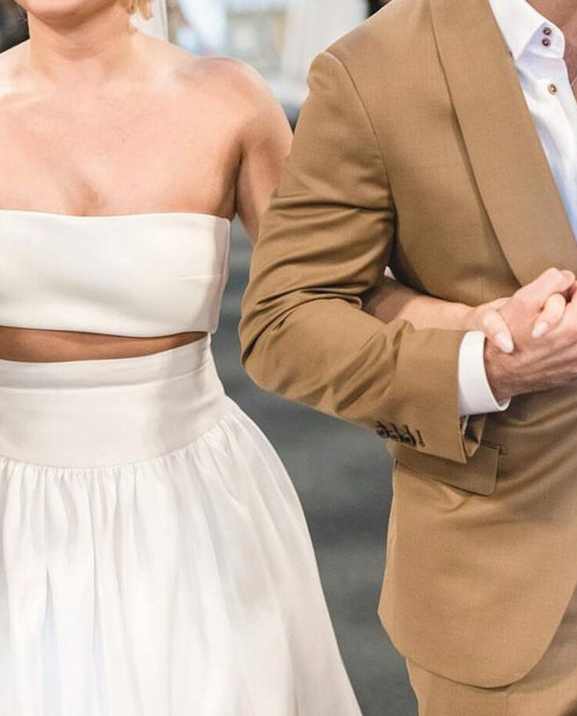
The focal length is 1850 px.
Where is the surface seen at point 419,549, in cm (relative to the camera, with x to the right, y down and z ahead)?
(17, 25, 239)

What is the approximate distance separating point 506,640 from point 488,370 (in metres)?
0.37

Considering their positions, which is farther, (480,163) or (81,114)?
(81,114)

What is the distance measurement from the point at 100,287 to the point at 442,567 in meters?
0.72

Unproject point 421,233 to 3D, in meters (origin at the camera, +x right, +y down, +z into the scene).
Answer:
(0.17, -0.16, 2.33)

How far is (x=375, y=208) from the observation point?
7.66 ft

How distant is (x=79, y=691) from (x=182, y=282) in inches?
24.5

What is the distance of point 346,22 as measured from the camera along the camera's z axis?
16.5 metres

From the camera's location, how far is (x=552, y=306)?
80.0 inches

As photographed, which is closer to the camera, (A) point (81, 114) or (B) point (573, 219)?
(B) point (573, 219)

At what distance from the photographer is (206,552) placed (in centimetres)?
277

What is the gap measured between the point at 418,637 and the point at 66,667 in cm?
57

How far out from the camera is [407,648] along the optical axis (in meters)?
2.43

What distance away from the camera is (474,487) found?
232 cm

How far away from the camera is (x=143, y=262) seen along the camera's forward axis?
2.75 meters

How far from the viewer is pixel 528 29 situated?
2.32 meters

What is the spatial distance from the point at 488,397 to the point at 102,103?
3.07 feet

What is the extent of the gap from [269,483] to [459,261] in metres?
0.75

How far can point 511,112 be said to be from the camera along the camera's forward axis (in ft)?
7.46

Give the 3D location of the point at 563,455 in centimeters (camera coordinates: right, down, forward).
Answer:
(34, 12, 229)
